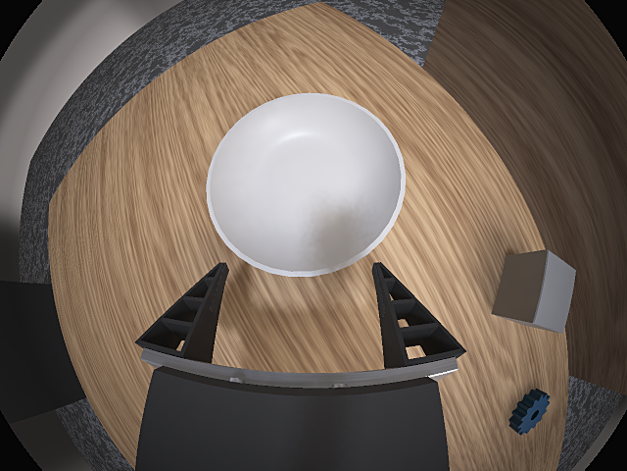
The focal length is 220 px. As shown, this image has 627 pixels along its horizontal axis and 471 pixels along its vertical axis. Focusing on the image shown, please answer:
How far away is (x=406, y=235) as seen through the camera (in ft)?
0.48

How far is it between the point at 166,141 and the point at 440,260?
0.889ft

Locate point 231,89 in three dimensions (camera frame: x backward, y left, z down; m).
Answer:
(-0.183, 0.083, -0.148)

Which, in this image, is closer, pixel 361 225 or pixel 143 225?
pixel 361 225

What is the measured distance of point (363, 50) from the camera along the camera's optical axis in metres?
0.18

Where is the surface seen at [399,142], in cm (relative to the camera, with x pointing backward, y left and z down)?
(-15.8, -6.8, -7.4)

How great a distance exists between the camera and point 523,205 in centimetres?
14.0

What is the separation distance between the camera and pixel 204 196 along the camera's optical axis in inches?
6.49

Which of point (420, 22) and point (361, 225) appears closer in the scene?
point (361, 225)

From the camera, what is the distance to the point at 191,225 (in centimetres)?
16.2

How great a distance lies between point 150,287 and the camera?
6.20 inches

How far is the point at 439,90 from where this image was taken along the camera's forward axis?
0.539ft

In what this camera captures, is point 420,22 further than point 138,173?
Yes

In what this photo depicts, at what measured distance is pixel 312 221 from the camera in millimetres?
150

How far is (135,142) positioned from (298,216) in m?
0.22

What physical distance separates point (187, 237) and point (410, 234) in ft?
0.56

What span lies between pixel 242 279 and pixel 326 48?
0.25 meters
